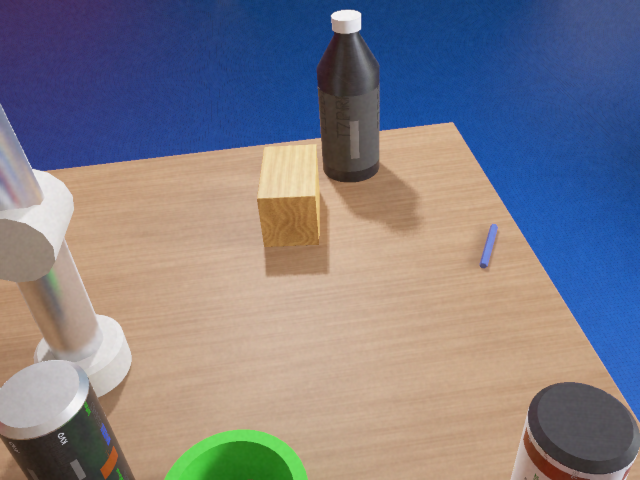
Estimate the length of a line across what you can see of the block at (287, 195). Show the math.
True span ≈ 6.0 cm
Endpoints: (257, 197), (319, 194)
Apparent span = √((319 - 257)² + (197 - 194)²) = 62 px
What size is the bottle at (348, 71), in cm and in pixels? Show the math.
True span ≈ 18.7 cm
Endpoints: (348, 10), (348, 182)
Apparent span = 182 - 10 = 172 px
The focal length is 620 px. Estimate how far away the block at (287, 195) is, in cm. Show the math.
Depth = focal length × true span / apparent span = 620 × 6.0 / 62 = 60.0 cm
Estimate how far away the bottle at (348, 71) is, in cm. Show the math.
Depth = focal length × true span / apparent span = 620 × 18.7 / 172 = 67.4 cm
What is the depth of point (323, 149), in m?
0.720
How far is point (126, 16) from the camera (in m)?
3.068
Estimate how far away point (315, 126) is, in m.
2.104
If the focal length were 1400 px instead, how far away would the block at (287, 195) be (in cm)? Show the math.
Depth = focal length × true span / apparent span = 1400 × 6.0 / 62 = 135.5 cm
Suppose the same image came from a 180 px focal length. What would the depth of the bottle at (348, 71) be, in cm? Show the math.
Depth = focal length × true span / apparent span = 180 × 18.7 / 172 = 19.6 cm
